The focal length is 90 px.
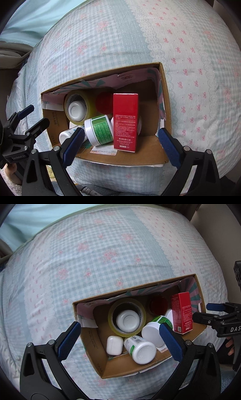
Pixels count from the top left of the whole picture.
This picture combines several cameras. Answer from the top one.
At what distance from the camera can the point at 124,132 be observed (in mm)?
152

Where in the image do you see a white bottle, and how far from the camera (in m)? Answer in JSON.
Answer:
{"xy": [76, 110], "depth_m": 0.224}

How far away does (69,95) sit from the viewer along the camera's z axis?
0.230 meters

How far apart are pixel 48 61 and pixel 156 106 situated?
50.9 cm

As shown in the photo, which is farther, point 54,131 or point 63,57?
point 63,57

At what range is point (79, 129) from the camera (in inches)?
4.10

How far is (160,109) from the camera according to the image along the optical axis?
0.519ft

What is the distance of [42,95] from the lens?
20.2 centimetres

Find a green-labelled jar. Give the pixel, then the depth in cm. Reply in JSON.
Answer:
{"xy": [99, 130], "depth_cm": 18.3}

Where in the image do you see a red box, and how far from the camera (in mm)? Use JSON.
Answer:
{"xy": [125, 120], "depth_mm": 149}

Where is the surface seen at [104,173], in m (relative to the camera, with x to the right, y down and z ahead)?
(-0.062, 0.258, 0.268)

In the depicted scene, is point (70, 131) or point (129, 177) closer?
point (70, 131)

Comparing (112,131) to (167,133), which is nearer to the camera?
(167,133)

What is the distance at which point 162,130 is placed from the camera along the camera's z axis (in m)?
0.107

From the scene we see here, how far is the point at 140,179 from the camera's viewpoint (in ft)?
0.744

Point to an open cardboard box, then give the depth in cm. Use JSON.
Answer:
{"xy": [167, 105], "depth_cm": 11.6}

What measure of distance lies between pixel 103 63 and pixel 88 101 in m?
0.112

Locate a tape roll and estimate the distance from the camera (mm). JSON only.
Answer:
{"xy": [67, 103], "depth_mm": 238}

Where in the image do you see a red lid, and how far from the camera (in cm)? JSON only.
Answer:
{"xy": [104, 103], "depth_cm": 20.6}

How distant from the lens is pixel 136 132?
0.147m

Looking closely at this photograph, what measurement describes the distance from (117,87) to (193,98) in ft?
0.632

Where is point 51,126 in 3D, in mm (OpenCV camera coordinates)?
(-218, 72, 223)

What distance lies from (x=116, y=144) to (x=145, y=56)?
20.9cm
